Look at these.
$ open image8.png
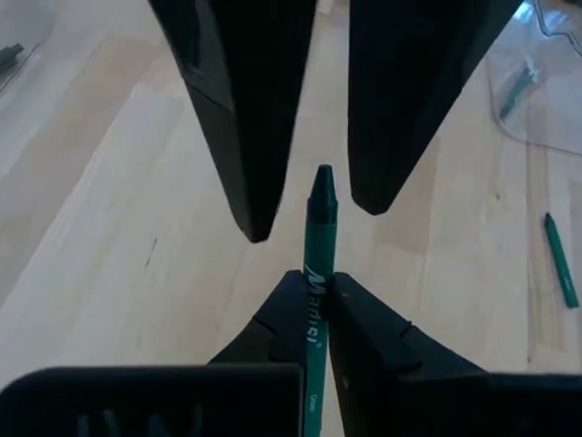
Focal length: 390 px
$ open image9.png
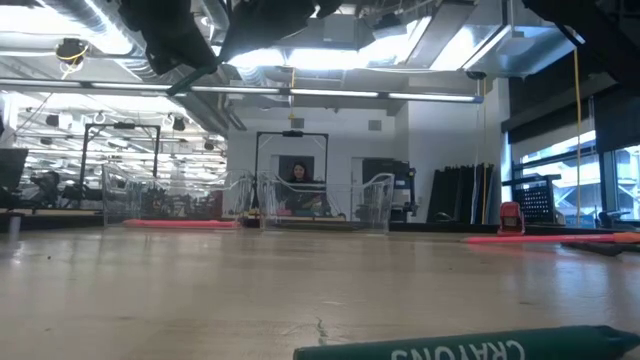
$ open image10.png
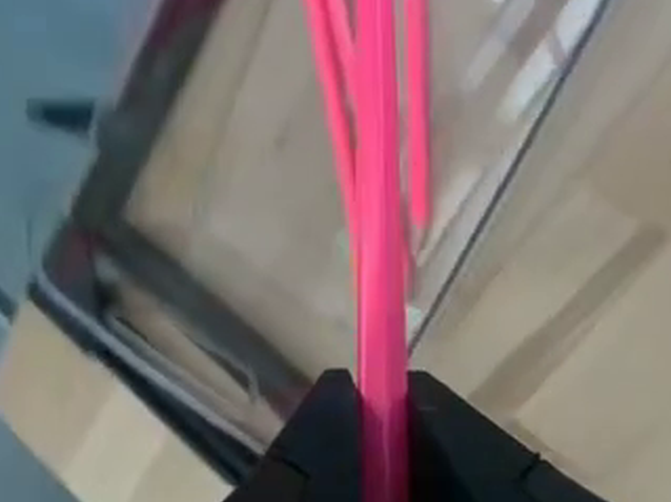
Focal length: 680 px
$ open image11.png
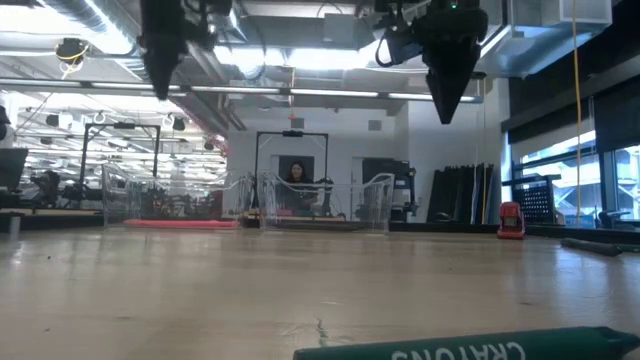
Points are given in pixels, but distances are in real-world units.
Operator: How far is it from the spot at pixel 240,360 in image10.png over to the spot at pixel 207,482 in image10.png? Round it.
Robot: roughly 3 inches
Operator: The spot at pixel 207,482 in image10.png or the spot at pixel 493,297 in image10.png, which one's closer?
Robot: the spot at pixel 493,297 in image10.png
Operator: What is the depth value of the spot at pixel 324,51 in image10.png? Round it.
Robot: roughly 13 inches
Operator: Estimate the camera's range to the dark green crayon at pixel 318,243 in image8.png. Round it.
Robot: roughly 4 inches
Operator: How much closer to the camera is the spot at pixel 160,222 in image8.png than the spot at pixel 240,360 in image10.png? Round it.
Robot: 3 inches
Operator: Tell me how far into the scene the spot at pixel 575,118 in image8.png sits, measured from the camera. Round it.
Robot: roughly 17 inches
